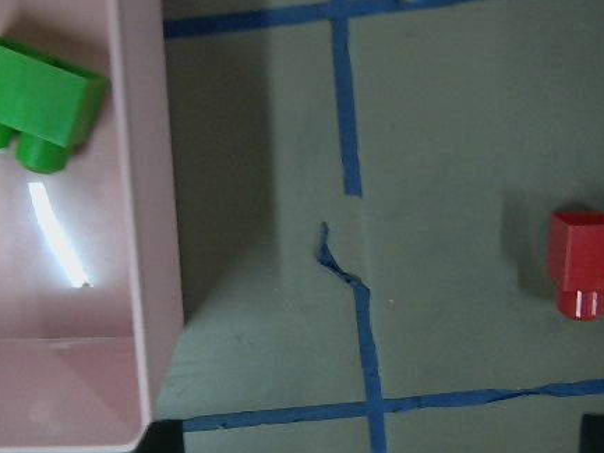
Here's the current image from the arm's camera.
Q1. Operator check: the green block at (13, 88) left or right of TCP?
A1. left

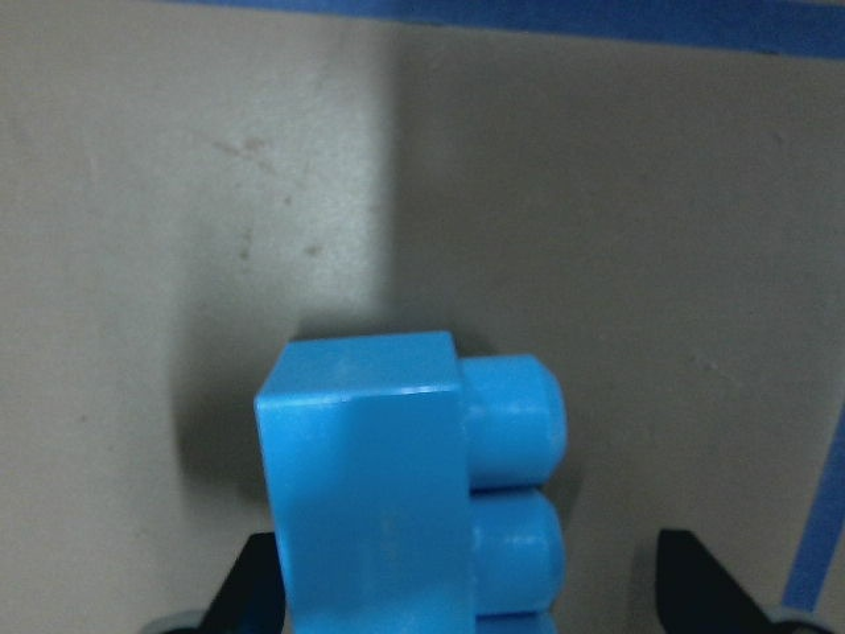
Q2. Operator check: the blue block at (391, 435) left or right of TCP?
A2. left

